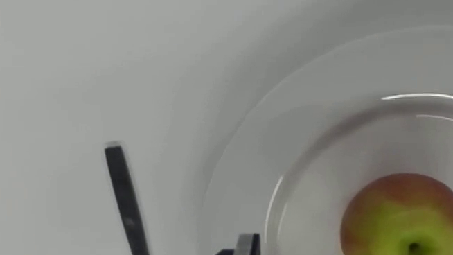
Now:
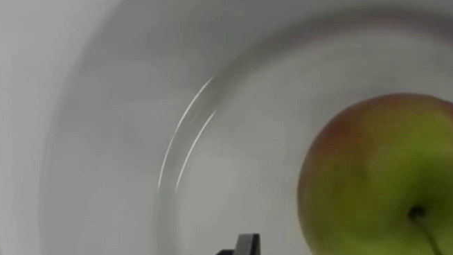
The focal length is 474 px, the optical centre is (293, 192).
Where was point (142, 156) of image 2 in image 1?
[256, 211]
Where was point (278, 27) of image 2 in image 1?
[338, 121]
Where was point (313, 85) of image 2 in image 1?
[363, 154]
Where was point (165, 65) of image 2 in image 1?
[269, 153]
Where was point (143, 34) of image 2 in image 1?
[255, 136]
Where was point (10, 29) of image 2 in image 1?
[161, 135]
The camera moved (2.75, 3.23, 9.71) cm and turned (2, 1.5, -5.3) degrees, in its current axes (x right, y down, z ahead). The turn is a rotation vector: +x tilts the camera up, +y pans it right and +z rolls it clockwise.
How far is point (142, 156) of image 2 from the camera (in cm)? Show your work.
Match in image 1: (256, 211)
Lens distortion: small
With the camera's turn undone = (256, 211) rotated by (-2, -1.5, 5.3) degrees = (241, 224)
Parallax in x = 241 - 142 = 99 px
Pixels from centre = 241 - 293 = -52 px
Depth = (focal length × move right - pixels from centre × move ahead) / parallax = (474 × 2.75 - (-52) × 9.71) / 99 = (1303.5 - (-504.92)) / 99 = 1808.42 / 99 = 18.3 cm
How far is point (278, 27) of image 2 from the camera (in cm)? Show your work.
Match in image 1: (338, 121)
Lens distortion: small
With the camera's turn undone = (338, 121) rotated by (-2, -1.5, 5.3) degrees = (331, 142)
Parallax in y = 142 - 27 = 115 px
Pixels from centre = 142 - 192 = -50 px
Depth = (focal length × move down - pixels from centre × move ahead) / parallax = (474 × 3.23 - (-50) × 9.71) / 115 = (1531.02 - (-485.5)) / 115 = 2016.52 / 115 = 17.5 cm
